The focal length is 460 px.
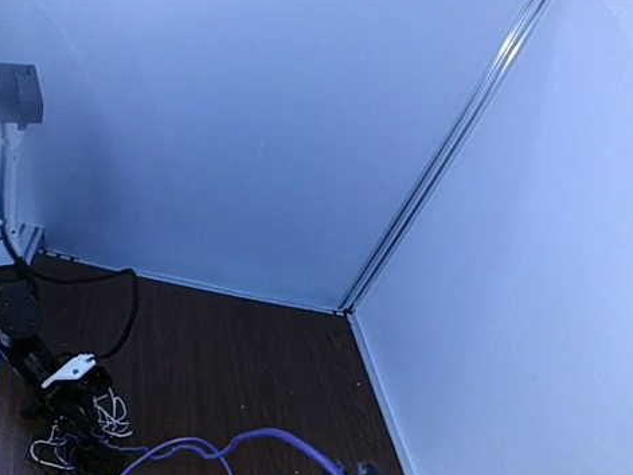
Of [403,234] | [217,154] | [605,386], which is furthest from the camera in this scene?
[403,234]

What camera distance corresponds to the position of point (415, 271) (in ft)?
3.053

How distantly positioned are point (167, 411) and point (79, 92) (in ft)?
1.789

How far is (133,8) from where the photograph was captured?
2.044ft

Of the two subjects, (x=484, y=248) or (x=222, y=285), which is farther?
(x=222, y=285)

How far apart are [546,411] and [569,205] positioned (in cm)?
31.3

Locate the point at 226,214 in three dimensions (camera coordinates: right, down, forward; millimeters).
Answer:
(-179, -45, 896)

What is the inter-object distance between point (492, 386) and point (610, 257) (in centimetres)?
28.2

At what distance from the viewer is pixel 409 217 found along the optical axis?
97.8cm

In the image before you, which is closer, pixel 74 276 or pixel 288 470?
pixel 288 470

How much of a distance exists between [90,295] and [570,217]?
2.705 feet

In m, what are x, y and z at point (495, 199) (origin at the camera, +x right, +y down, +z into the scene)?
(0.320, -0.068, 0.774)

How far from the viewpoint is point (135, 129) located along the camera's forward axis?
29.46 inches

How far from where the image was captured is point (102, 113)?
28.15 inches

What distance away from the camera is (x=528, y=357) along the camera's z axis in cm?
63.0

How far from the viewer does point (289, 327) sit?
95.0cm

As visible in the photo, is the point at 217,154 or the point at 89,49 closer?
the point at 89,49

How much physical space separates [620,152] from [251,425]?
2.356 ft

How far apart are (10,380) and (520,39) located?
1.064m

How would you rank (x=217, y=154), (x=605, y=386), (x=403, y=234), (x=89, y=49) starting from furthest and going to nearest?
(x=403, y=234)
(x=217, y=154)
(x=89, y=49)
(x=605, y=386)

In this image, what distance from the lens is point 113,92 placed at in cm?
69.9

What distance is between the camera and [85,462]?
1.697 ft

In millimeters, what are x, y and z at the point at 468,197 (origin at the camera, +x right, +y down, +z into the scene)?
(290, -78, 839)
